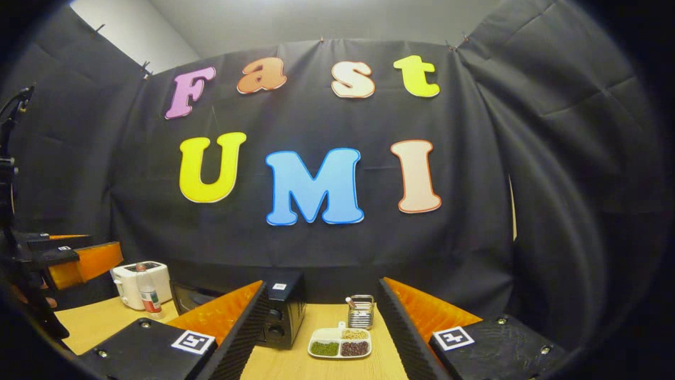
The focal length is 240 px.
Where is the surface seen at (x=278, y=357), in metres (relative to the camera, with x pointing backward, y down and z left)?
(-0.388, 0.450, 0.126)

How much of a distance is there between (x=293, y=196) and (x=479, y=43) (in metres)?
1.217

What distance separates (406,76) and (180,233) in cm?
127.3

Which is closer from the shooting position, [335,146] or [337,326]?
[337,326]

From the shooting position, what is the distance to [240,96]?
2.903 ft

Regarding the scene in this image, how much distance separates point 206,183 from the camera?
32.27 inches

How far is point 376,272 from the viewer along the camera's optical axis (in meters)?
0.755

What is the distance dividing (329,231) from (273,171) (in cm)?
32.5

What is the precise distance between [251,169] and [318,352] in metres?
0.728

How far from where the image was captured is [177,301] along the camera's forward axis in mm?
435

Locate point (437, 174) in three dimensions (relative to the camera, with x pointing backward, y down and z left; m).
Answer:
(-0.813, -0.065, -0.383)

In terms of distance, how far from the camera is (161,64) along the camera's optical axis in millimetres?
1589

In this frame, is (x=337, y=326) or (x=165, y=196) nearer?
(x=337, y=326)

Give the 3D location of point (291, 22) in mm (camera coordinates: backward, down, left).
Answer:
(-1898, -2168, 475)

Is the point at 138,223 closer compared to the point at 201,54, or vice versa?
the point at 138,223

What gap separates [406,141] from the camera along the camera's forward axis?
0.838m

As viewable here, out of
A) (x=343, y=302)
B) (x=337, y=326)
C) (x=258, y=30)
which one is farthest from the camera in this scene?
(x=258, y=30)

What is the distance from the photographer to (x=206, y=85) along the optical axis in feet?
2.978

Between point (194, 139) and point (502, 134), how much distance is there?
1345mm

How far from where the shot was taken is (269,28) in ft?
6.402

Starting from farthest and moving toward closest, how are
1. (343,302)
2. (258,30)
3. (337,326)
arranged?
(258,30), (343,302), (337,326)

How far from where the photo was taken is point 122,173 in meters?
0.813

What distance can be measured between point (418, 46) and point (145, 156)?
5.125 ft
